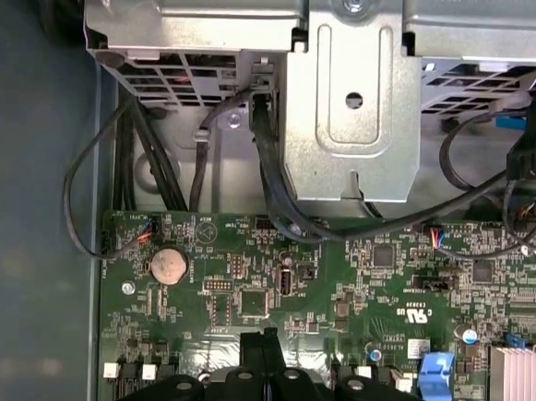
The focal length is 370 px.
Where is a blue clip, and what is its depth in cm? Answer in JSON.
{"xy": [436, 365], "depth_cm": 20.4}
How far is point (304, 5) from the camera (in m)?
0.131
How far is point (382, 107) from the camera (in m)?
0.129
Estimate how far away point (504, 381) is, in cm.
19.9
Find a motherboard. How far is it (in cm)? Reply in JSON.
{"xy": [366, 307], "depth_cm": 21.0}
